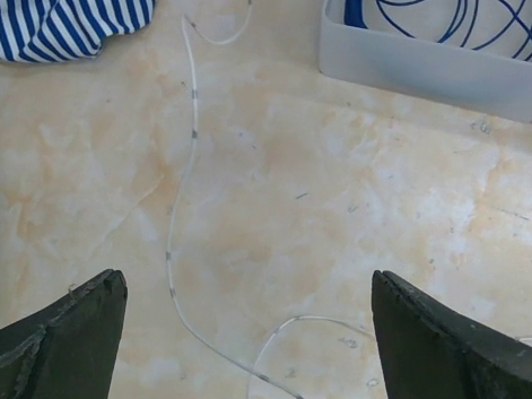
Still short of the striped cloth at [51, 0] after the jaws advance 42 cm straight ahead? no
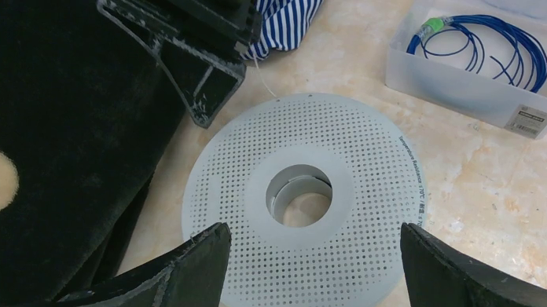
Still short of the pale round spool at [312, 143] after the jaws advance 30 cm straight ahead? no
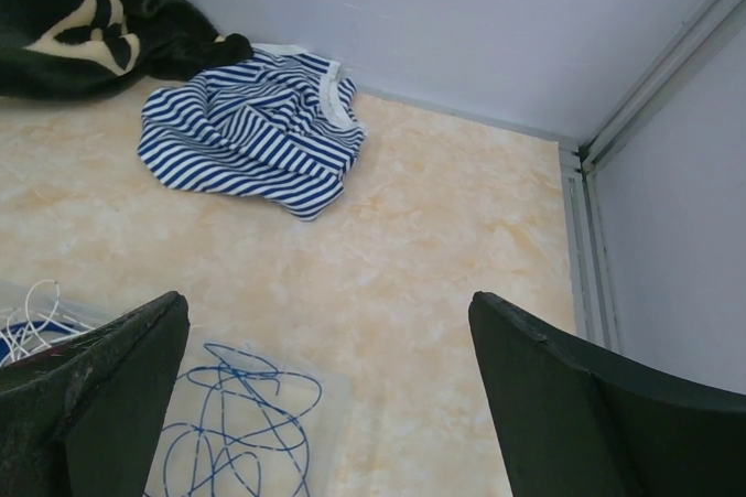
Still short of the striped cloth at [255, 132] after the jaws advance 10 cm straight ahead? yes
